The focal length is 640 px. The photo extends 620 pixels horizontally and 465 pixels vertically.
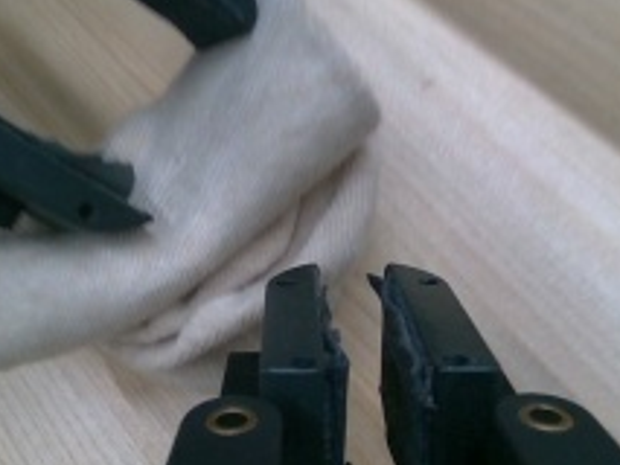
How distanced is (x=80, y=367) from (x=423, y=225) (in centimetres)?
8.2

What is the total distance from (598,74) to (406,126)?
0.05 m

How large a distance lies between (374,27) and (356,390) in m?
0.09

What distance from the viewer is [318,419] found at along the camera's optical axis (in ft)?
0.22

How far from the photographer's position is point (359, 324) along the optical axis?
0.440 ft

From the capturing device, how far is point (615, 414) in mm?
123

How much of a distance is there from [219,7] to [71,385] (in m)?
0.09

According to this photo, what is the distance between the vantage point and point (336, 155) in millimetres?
114

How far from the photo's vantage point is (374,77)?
0.16m

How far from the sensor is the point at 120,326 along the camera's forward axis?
0.11 metres

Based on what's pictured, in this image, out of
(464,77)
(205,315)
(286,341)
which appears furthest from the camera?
(464,77)

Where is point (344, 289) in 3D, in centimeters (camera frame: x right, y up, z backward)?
(0.7, -1.2, -13.6)

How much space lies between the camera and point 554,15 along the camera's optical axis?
6.16 inches

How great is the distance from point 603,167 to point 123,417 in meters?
0.12

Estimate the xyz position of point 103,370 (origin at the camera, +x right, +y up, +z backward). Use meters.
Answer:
(-0.045, -0.030, -0.137)

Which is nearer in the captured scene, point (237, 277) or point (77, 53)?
point (237, 277)

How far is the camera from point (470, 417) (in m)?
0.07

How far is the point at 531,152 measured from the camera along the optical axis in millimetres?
145

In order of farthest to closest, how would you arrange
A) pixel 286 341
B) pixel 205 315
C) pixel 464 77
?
pixel 464 77 → pixel 205 315 → pixel 286 341

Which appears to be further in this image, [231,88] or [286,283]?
[231,88]

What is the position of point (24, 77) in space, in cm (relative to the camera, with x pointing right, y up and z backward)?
(-7.5, 4.1, -16.8)

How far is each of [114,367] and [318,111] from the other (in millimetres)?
72

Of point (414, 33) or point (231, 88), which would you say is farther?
point (414, 33)
